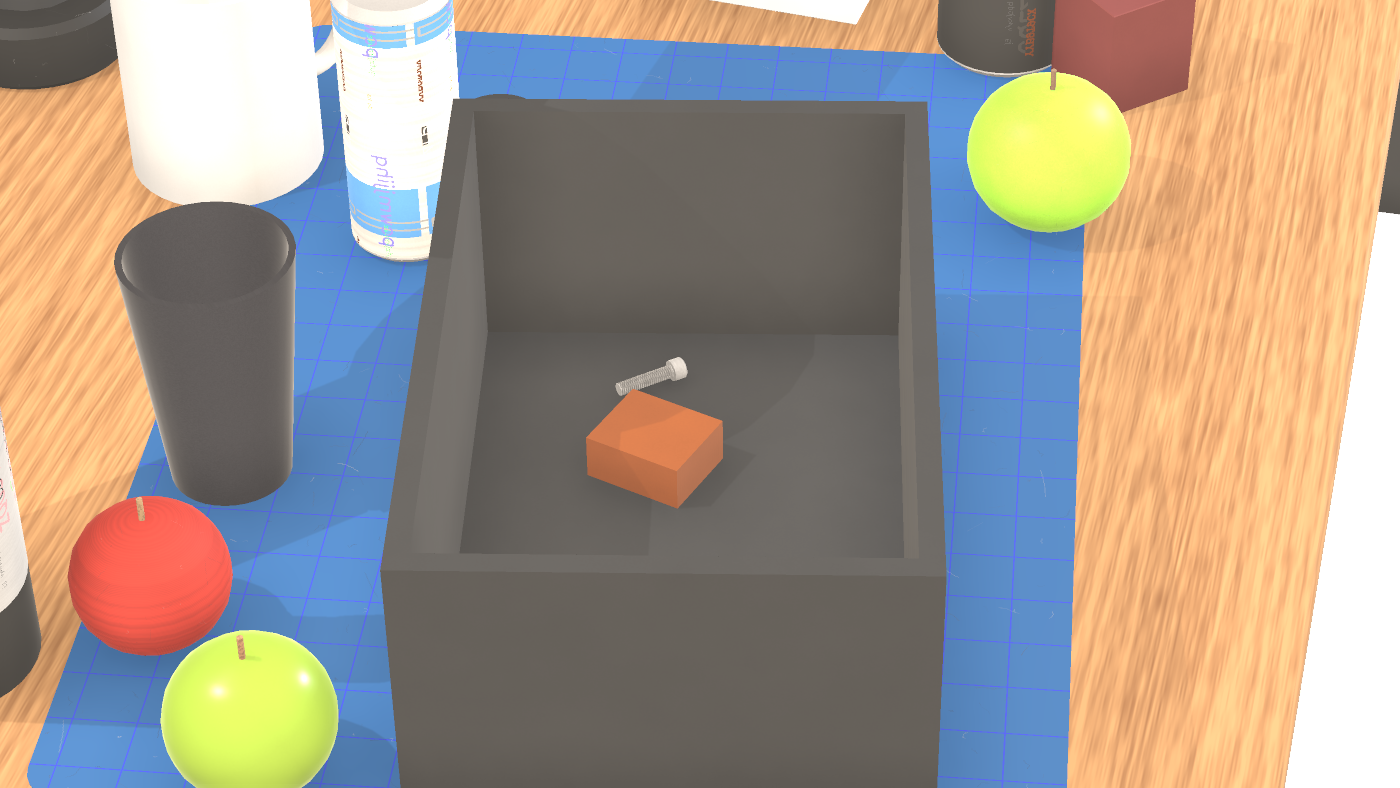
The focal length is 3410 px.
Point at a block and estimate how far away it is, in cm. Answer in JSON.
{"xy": [654, 448], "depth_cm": 140.8}
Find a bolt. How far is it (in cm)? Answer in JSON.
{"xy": [654, 376], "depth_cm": 146.7}
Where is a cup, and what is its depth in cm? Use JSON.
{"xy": [216, 347], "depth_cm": 135.5}
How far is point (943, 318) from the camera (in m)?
1.512
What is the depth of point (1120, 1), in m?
1.608
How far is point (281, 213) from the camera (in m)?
1.581
